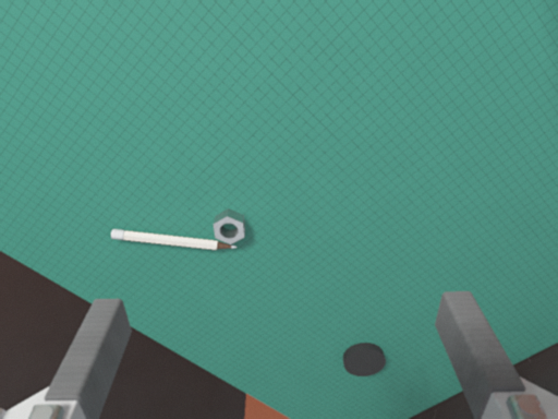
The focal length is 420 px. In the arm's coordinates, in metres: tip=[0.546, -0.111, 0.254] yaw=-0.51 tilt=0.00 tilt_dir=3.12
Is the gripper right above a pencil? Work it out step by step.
Pencil: at (169, 239)
Where the gripper would land: (278, 76)
Error right in the image ≈ -0.127 m
Error up in the image ≈ -0.176 m
Image right, in the arm's axes = (cos(yaw), sin(yaw)) = (cos(-0.51), sin(-0.51)) = (0.873, -0.488)
Image up, in the arm's axes = (-sin(yaw), cos(yaw)) = (0.488, 0.873)
Move = error right × image right + error up × image up = -0.127 × (0.873, -0.488) + (-0.176) × (0.488, 0.873) = (-0.197, -0.092) m
Target = tip + move = (0.546, -0.111) + (-0.197, -0.092) = (0.349, -0.203) m
Distance to move = √((-0.197)² + (-0.092)²) = 0.217 m
Lined up (within 0.02 m)? 0.217 ≥ 0.02, so no
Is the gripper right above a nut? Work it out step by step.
Nut: at (229, 232)
Where the gripper would land: (278, 76)
Error right in the image ≈ -0.059 m
Error up in the image ≈ -0.171 m
Image right, in the arm's axes = (cos(yaw), sin(yaw)) = (cos(-0.51), sin(-0.51)) = (0.873, -0.488)
Image up, in the arm's axes = (-sin(yaw), cos(yaw)) = (0.488, 0.873)
Move = error right × image right + error up × image up = -0.059 × (0.873, -0.488) + (-0.171) × (0.488, 0.873) = (-0.135, -0.120) m
Target = tip + move = (0.546, -0.111) + (-0.135, -0.120) = (0.411, -0.231) m
Distance to move = √((-0.135)² + (-0.120)²) = 0.181 m
Lined up (within 0.02 m)? 0.181 ≥ 0.02, so no
